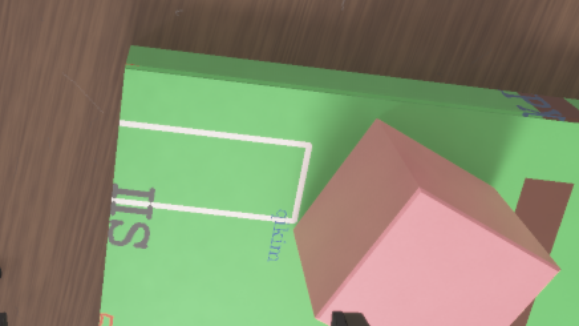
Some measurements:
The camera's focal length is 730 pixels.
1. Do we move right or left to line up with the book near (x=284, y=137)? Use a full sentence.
To bring the tool in line with the book near (x=284, y=137), nudge it right.
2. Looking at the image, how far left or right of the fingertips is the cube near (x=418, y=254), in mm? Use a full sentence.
The lateral shift required before the jaws line up with the cube near (x=418, y=254) is 59 mm right.
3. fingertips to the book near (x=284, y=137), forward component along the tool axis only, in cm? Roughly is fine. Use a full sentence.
Looking down the gripper's axis, the fingertips are behind the book near (x=284, y=137) by 6 cm.
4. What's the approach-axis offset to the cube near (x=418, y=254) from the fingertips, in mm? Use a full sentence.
Only counting the approach direction, the cube near (x=418, y=254) is forward of the fingertip plane by 16 mm.
